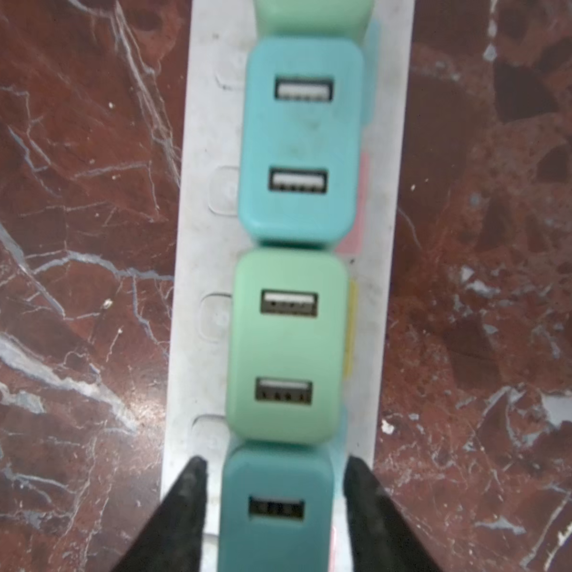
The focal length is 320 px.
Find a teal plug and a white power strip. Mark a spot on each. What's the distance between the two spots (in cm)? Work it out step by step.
Teal plug: at (276, 510), depth ≈ 7.2 cm
White power strip: at (384, 298), depth ≈ 11.5 cm
Gap in the image plane ≈ 5.8 cm
Depth gap = 11.5 - 7.2 = 4.3 cm
Distance = √(gap in the image plane² + depth gap²) = √(5.8² + 4.3²) = 7.2 cm
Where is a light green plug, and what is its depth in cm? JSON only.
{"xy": [288, 346], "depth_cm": 7.0}
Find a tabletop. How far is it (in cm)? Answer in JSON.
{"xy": [23, 197], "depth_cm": 14.9}
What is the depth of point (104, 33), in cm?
14.5
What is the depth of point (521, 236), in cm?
14.1
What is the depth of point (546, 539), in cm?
14.5
